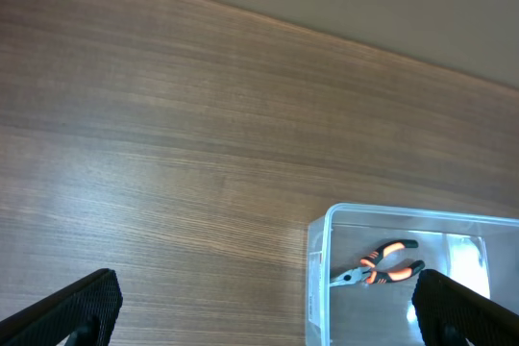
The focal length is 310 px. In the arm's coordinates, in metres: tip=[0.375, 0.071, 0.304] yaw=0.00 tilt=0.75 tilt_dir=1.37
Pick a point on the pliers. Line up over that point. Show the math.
Pliers: pixel (366, 273)
Going straight down, the gripper lands at: (222, 266)
Gap right in the image ≈ 0.192 m
Gap up in the image ≈ -0.007 m
Image right, in the arm's axes = (cos(yaw), sin(yaw)) = (cos(0.00), sin(0.00)) = (1.000, 0.000)
Image up, in the arm's axes = (-sin(yaw), cos(yaw)) = (0.000, 1.000)
Move = gap right · image right + gap up · image up = 0.192 · (1.000, 0.000) + (-0.007) · (0.000, 1.000) = (0.192, -0.007) m
New position = tip + move = (0.375, 0.071) + (0.192, -0.007) = (0.567, 0.064) m
Distance to move = √(0.192² + (-0.007)²) = 0.192 m
Lined up already (within 0.02 m)? 0.192 ≥ 0.02, so no
